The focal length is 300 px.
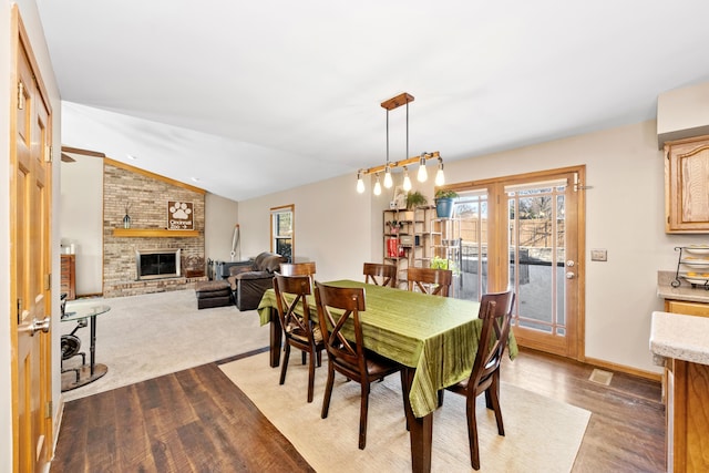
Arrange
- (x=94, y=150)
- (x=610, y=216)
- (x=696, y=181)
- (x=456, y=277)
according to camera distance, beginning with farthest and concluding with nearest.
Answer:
(x=94, y=150) > (x=456, y=277) > (x=610, y=216) > (x=696, y=181)

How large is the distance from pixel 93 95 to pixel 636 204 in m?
4.92

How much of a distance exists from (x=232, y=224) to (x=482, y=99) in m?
8.16

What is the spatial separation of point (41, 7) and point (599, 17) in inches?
111

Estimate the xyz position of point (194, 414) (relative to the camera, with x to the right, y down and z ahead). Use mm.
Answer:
(-1183, 1318, 2197)

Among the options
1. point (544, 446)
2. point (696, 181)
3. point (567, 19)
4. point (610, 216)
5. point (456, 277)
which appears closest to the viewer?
point (567, 19)

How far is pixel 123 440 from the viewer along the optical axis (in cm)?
193

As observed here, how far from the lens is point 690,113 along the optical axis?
6.89ft

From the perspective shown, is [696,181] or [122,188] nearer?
[696,181]

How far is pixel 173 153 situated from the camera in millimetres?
5414

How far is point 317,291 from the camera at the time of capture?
1979 mm

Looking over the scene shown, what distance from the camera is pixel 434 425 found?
207 cm

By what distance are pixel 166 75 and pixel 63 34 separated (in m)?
0.55

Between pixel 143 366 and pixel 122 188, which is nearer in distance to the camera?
pixel 143 366

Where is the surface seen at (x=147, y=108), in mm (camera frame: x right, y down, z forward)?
(-1986, -1235, 2859)

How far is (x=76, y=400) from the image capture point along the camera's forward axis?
93.7 inches

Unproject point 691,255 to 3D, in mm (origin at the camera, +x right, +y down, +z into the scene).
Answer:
(2773, 155, 2445)

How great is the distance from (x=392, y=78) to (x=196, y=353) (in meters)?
3.40

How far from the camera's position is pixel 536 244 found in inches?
133

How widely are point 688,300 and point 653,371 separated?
940 millimetres

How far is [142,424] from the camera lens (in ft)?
6.83

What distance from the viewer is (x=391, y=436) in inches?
76.4

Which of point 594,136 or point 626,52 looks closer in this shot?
point 626,52
